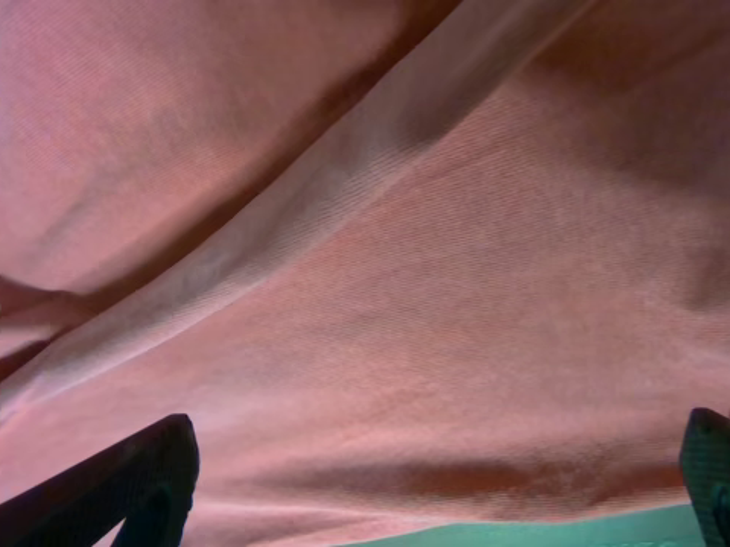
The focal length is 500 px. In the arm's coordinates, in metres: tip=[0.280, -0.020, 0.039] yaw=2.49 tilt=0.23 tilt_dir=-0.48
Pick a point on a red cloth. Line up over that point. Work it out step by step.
Red cloth: pixel (455, 289)
Spot straight below the gripper: (477, 312)
Error right in the picture ≈ -0.006 m
Error up in the picture ≈ 0.007 m
Picture right, in the arm's axes = (cos(yaw), sin(yaw)) = (cos(2.49), sin(2.49)) = (-0.795, 0.606)
Picture up, in the arm's axes = (-sin(yaw), cos(yaw)) = (-0.606, -0.795)
Move = error right × picture right + error up × picture up = -0.006 × (-0.795, 0.606) + 0.007 × (-0.606, -0.795) = (0.001, -0.009) m
New position = tip + move = (0.280, -0.020) + (0.001, -0.009) = (0.281, -0.029) m
Distance to move = √(0.001² + (-0.009)²) = 0.009 m
Already lined up (within 0.02 m)? 0.009 < 0.02, so yes
